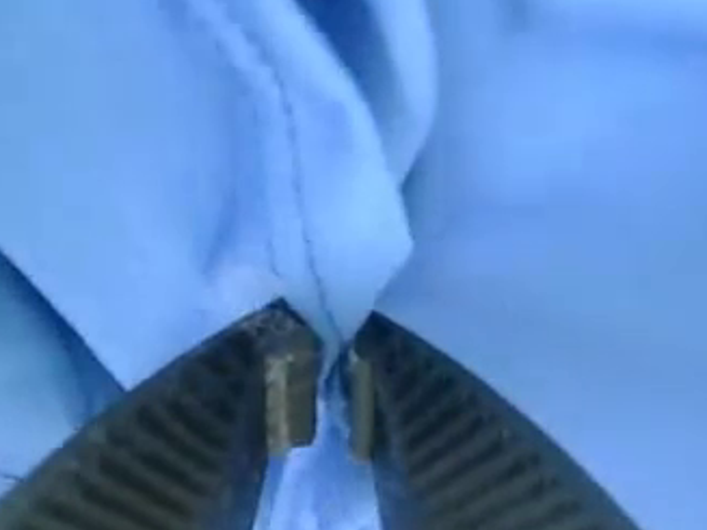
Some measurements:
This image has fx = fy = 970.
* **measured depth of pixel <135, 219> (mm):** 135
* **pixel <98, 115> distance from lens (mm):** 128
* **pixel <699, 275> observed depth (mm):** 139
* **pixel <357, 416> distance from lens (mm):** 121
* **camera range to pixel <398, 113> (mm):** 127
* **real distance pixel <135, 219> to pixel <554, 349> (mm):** 65
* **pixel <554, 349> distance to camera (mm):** 148
